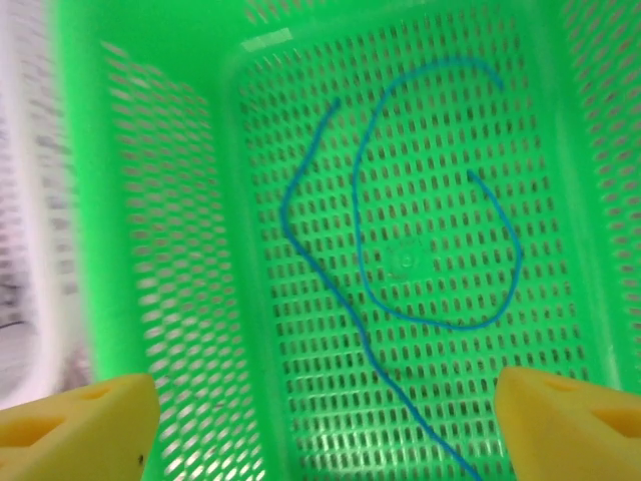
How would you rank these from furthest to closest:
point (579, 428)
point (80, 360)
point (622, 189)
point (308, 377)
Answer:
1. point (308, 377)
2. point (622, 189)
3. point (80, 360)
4. point (579, 428)

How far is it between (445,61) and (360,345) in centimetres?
17.2

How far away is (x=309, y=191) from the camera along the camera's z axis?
0.239 meters

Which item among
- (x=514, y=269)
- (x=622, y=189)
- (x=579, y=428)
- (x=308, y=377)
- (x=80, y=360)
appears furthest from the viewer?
(x=308, y=377)

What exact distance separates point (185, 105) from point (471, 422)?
0.240 meters

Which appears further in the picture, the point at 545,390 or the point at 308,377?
the point at 308,377

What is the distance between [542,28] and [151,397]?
0.252m

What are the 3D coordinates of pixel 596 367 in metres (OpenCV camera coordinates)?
(0.146, 0.067, 0.206)

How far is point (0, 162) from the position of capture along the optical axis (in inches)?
10.90

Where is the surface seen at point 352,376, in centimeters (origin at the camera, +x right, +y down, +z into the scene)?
(1.8, 8.0, 23.1)

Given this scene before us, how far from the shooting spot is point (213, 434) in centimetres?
19.5

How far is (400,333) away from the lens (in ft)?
0.742

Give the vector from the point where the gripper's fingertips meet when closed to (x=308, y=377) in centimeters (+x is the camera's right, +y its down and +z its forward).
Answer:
(-0.9, 4.7, 14.2)

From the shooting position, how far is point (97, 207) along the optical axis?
16.0 centimetres

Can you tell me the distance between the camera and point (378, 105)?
0.230 m

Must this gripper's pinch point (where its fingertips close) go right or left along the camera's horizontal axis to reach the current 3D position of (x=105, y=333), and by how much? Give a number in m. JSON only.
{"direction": "left", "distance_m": 0.088}

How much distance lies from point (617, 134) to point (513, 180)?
1.97 inches

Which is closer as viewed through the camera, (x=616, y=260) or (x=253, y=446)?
(x=616, y=260)

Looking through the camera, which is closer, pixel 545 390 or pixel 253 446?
pixel 545 390

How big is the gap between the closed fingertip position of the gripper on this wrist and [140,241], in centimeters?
12.0

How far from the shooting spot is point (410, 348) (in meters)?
0.225

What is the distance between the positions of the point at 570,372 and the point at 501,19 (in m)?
0.200

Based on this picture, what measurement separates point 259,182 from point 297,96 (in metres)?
0.058

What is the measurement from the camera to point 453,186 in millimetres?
222

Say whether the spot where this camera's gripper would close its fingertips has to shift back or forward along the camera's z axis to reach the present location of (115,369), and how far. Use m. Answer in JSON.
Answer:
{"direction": "forward", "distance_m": 0.062}

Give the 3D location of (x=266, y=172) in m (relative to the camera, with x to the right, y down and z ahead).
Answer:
(-0.034, -0.042, 0.242)

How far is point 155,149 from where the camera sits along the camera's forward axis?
0.632 ft
